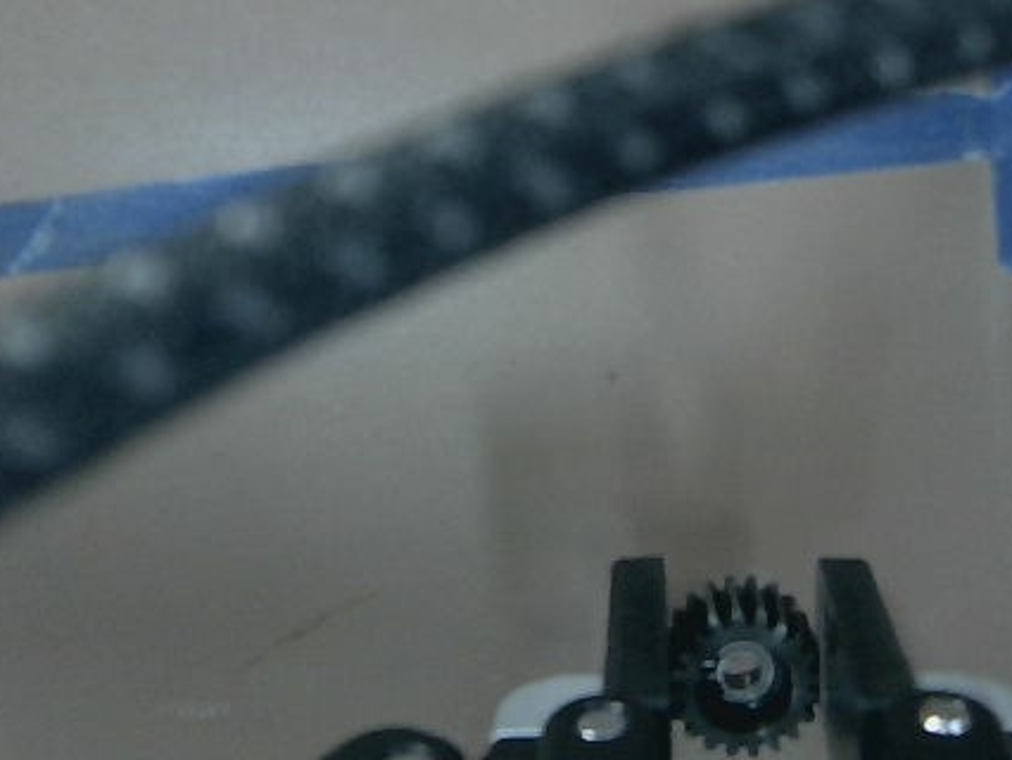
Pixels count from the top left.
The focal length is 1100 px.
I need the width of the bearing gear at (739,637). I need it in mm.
Approximately 17 millimetres.
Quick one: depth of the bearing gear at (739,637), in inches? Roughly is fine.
5 inches, roughly.
